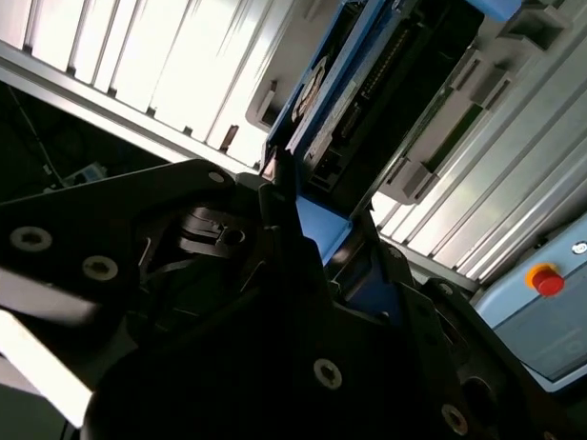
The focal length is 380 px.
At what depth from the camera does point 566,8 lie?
0.331m

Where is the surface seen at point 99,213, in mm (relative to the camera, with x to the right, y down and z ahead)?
(-40, -1, 78)

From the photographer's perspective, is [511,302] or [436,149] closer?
[436,149]

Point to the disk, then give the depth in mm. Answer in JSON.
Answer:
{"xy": [369, 96], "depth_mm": 124}

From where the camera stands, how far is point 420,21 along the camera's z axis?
11.4 cm

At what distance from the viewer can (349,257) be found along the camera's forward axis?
5.25 inches

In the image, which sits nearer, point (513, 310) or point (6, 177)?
point (513, 310)

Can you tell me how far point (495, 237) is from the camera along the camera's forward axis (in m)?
0.451

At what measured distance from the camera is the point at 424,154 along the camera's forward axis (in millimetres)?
386

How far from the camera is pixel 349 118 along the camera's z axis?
5.03 inches

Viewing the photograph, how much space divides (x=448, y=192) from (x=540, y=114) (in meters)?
0.117

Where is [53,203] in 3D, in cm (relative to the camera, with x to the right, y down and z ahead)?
(-4.8, -0.3, 7.5)

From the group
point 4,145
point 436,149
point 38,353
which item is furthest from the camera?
point 4,145

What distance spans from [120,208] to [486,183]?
41.9 centimetres

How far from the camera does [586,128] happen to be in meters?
0.387

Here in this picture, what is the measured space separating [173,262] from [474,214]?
0.413m

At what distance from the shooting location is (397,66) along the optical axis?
120 millimetres

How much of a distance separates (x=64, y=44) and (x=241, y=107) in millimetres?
168
